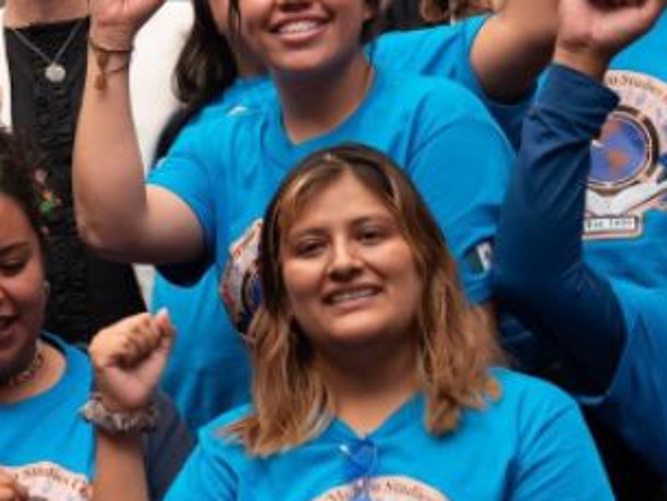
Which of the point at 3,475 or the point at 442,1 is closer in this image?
the point at 3,475

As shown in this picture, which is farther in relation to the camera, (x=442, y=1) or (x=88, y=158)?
(x=442, y=1)

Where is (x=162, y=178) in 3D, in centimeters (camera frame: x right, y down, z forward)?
(-27, -12, 512)

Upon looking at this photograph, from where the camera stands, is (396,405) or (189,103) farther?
(189,103)

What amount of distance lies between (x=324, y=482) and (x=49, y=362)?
653 millimetres

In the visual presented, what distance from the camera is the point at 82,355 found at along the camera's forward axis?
5032mm

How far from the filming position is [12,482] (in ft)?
15.0

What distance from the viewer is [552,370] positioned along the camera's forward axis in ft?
16.5

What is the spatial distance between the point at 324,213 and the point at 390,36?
899mm

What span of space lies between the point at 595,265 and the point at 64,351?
33.5 inches

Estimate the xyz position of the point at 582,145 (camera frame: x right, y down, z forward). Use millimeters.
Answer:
(358, -151, 4614)

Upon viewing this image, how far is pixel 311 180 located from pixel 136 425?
1.76ft

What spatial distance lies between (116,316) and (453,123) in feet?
2.82

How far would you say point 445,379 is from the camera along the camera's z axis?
15.0ft

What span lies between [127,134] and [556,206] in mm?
720

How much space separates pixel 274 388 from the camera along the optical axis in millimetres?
4641

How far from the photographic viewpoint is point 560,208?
459 cm

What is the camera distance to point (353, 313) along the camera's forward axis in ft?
15.0

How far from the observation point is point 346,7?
5.02 m

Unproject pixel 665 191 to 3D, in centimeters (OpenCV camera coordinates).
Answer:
(52, -9, 509)

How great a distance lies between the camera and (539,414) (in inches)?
179
